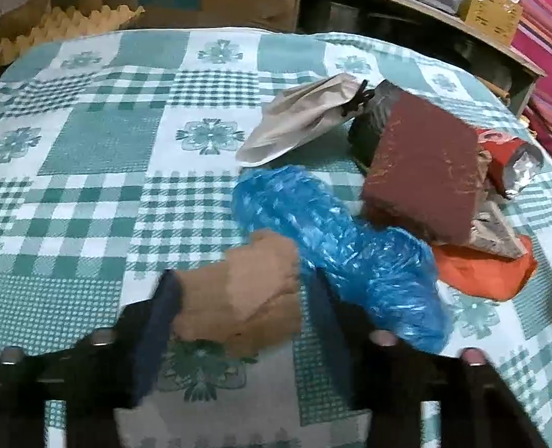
<question>Tell me the distance from the camera to the crumpled brown paper at pixel (247, 298).
[A] 7 centimeters
[B] 2 centimeters
[C] 11 centimeters
[D] 4 centimeters</question>
<answer>C</answer>
<question>distance camera the checked tablecloth at pixel (96, 137)
[A] 12 centimeters
[B] 5 centimeters
[C] 8 centimeters
[D] 20 centimeters</question>
<answer>D</answer>
<question>In this picture, how far from the camera is the maroon box at pixel (423, 173)?
[A] 8 centimeters
[B] 54 centimeters
[C] 29 centimeters
[D] 15 centimeters</question>
<answer>D</answer>
<question>Does the point at (175, 10) lie farther from the camera than the point at (264, 377)?
[A] No
[B] Yes</question>
<answer>B</answer>
